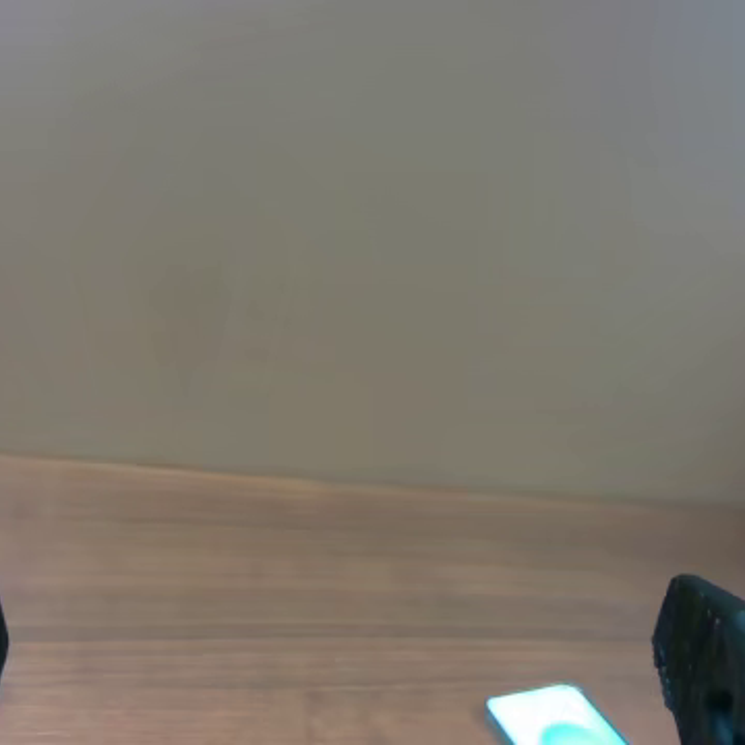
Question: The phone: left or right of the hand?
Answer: right

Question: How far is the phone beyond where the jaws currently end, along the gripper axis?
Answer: ~19.9 centimetres

